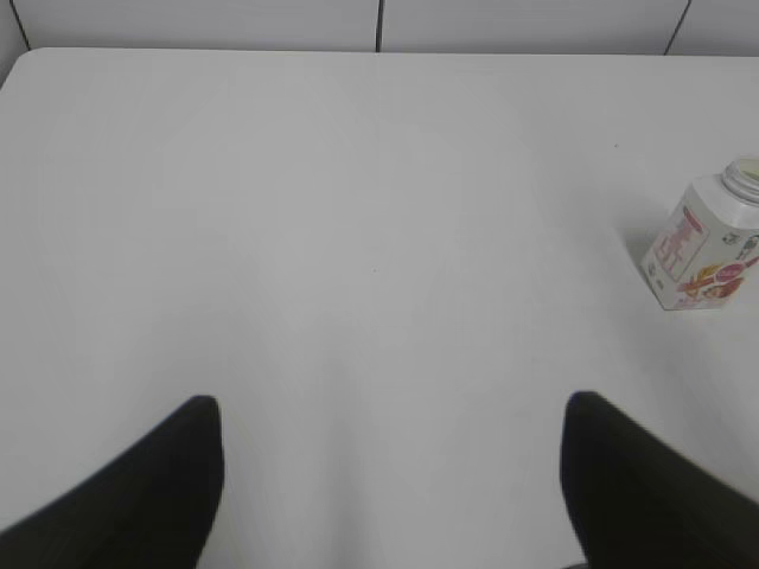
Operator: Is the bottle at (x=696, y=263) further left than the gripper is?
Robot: no
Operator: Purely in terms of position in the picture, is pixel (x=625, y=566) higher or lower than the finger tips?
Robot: In the picture, pixel (x=625, y=566) appears lower than the finger tips.
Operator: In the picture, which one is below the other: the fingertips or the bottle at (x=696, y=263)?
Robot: In the picture, the fingertips are below the bottle at (x=696, y=263).
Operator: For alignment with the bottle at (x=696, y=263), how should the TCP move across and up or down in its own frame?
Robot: Move the gripper 7.7 inches right and 2.2 inches down.
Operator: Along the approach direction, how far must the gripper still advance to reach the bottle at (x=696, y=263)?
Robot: Around 9.8 inches forward.
